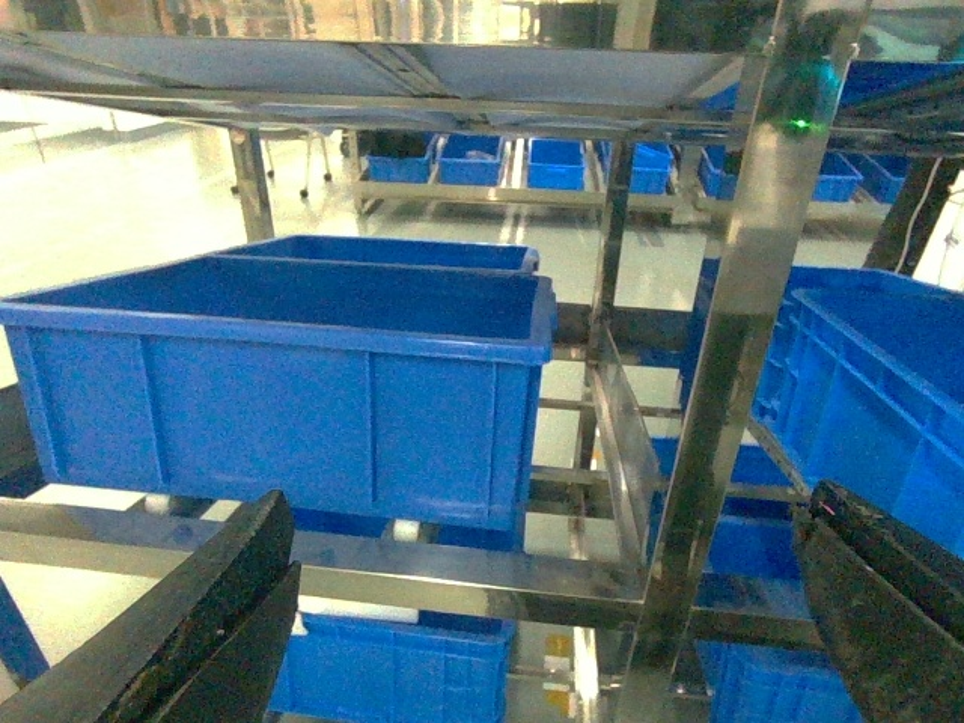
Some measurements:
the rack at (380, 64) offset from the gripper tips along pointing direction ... 365 millimeters.
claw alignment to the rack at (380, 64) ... 80 millimeters left; 44 millimeters up.
